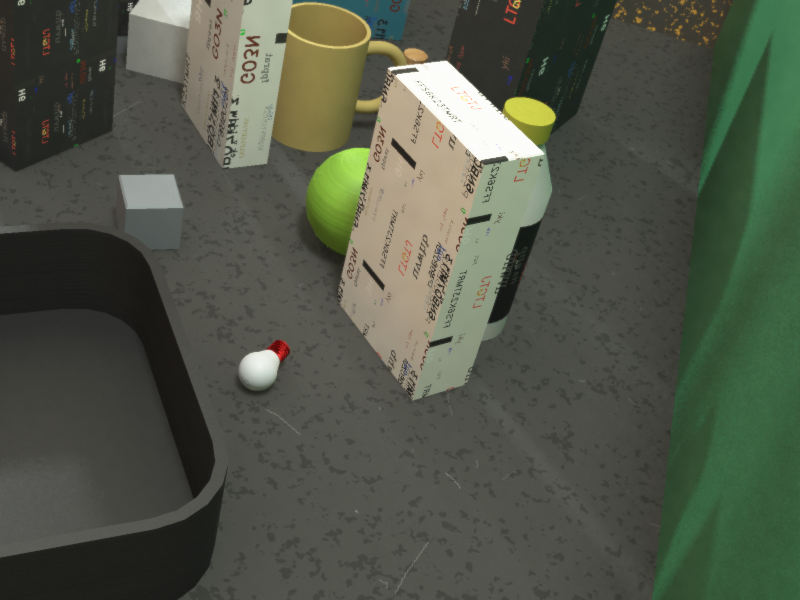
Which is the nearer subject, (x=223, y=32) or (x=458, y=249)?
(x=458, y=249)

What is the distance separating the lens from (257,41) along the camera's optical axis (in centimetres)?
75.9

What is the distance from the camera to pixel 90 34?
0.754 metres

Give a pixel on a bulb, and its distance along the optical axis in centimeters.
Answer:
(262, 366), 64.5 centimeters

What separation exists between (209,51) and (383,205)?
0.729 ft

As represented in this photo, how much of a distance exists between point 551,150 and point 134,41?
0.341 meters

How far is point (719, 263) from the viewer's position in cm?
73.2

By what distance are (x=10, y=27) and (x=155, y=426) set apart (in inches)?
10.65

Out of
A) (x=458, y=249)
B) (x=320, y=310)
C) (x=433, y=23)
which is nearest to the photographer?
(x=458, y=249)

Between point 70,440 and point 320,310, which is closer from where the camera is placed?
point 70,440

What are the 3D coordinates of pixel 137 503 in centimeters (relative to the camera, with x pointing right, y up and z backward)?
(-13.3, -10.3, -57.7)

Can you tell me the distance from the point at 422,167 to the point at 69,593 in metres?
0.280

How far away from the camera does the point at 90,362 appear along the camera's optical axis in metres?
0.644

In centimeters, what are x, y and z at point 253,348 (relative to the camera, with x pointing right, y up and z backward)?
(-8.8, -2.9, -68.4)

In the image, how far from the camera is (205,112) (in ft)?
2.714

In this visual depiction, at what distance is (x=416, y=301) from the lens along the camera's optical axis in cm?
65.1

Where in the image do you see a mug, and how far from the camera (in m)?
(324, 76), 0.817 m

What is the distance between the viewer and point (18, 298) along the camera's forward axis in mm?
655

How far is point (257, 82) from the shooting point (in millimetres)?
781
